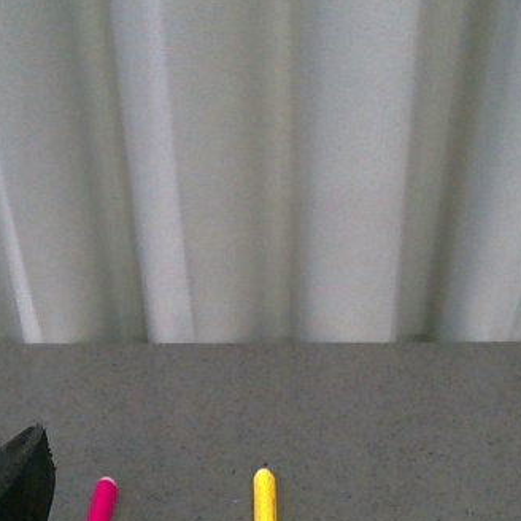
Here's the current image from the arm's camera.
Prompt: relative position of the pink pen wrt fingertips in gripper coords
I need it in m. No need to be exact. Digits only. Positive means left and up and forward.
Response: [+0.11, -0.27, +0.23]

